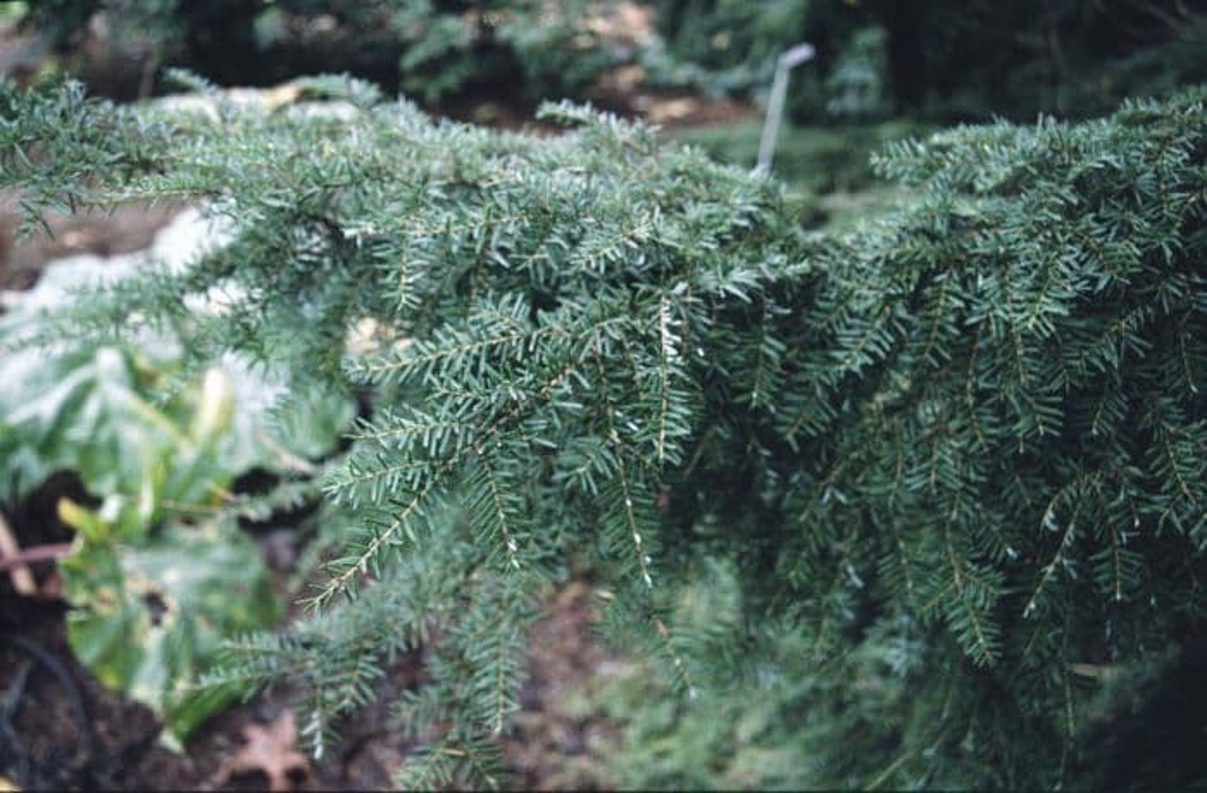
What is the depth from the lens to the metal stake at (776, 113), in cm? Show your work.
Opposite edges: (806, 42), (756, 171)
Actual span across the view ≈ 41.4 cm
Span in pixels = √((806 - 756)² + (171 - 42)²) = 138 px
Focal length ≈ 890 px
Depth = focal length · actual span / span in pixels = 890 · 41.4 / 138 = 267.0 cm
